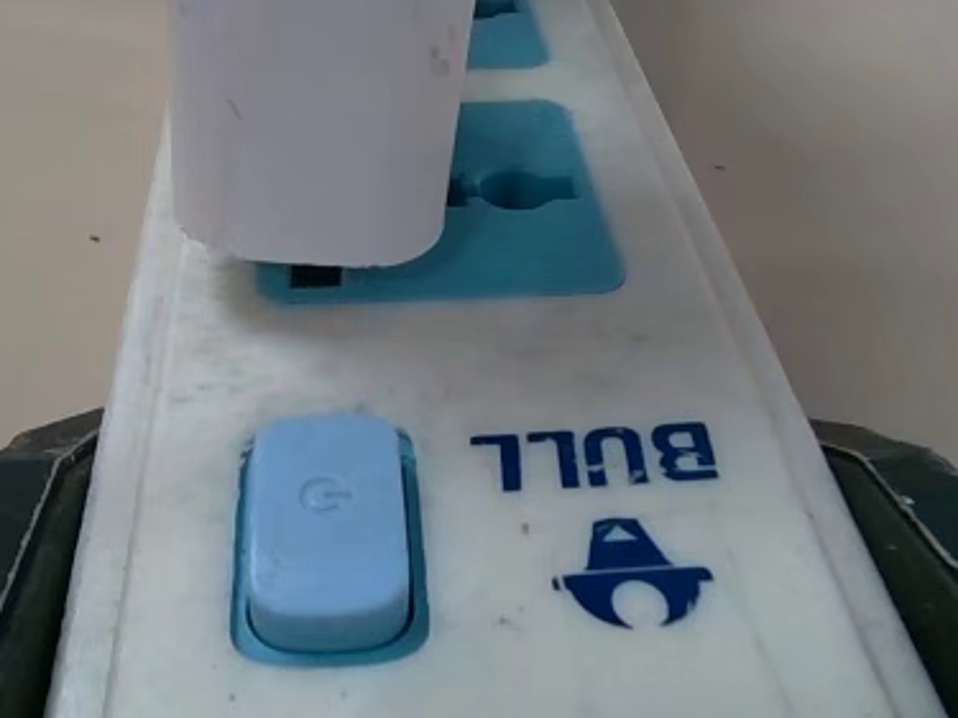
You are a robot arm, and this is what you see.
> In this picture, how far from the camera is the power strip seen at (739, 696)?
61 mm.
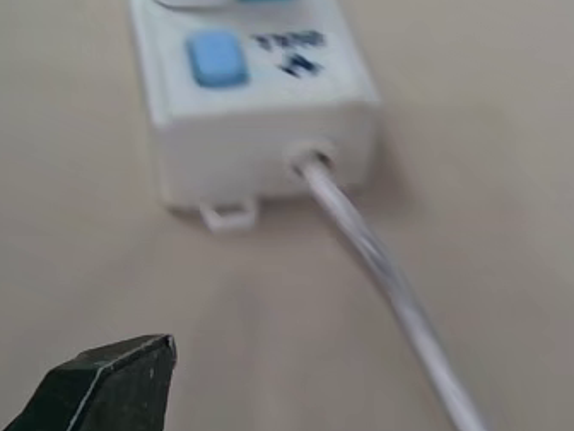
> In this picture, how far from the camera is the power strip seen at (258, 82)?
174 mm.
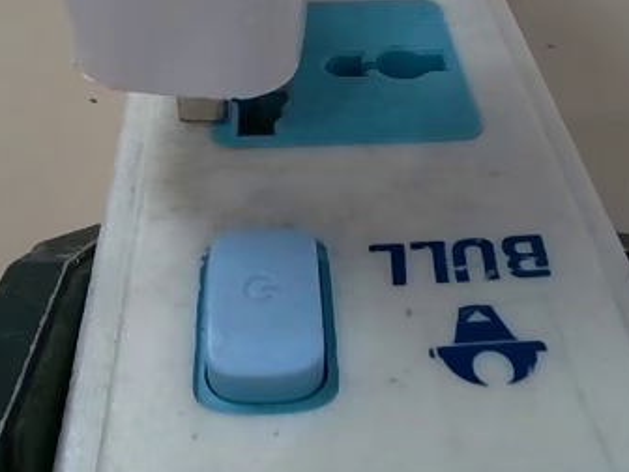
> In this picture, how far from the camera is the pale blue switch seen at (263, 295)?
69 mm.
